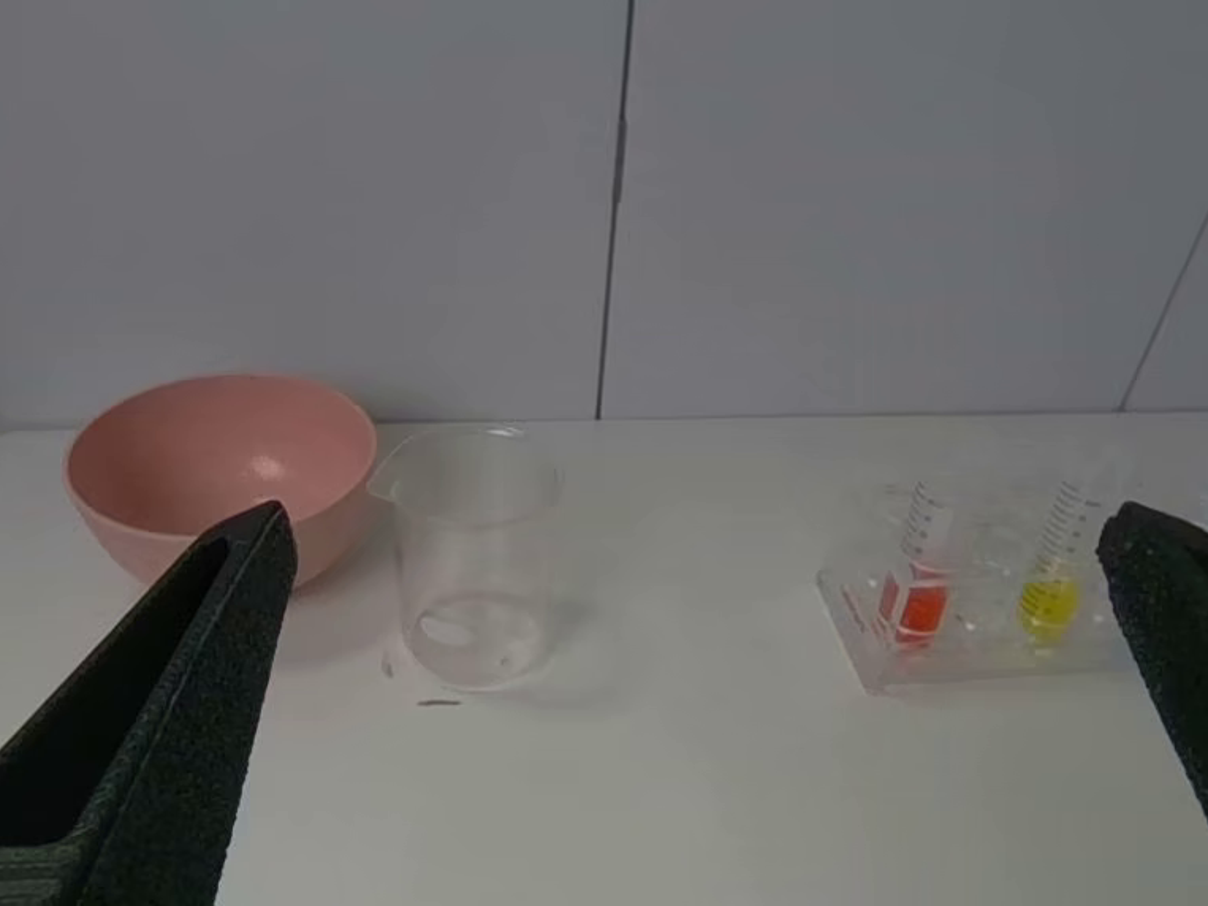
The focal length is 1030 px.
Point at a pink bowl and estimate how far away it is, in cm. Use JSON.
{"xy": [211, 445], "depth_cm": 56.2}
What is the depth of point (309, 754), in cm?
45.7
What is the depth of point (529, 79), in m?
0.545
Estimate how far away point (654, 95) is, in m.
0.559
